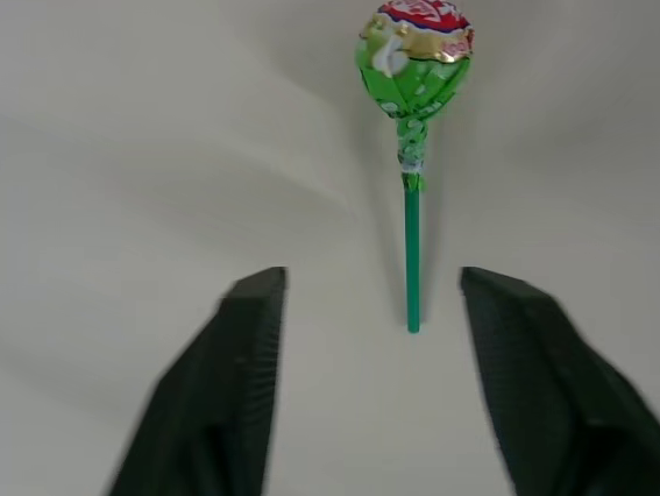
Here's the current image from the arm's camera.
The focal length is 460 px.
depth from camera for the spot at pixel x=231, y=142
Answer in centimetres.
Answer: 14.3 cm.
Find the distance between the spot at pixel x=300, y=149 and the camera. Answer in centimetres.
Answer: 14.0 cm.
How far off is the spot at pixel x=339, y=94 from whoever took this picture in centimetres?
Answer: 12.9 cm.
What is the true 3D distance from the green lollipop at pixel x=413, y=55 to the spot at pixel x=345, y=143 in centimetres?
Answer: 3.5 cm.
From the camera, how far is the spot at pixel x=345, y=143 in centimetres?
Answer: 13.5 cm.
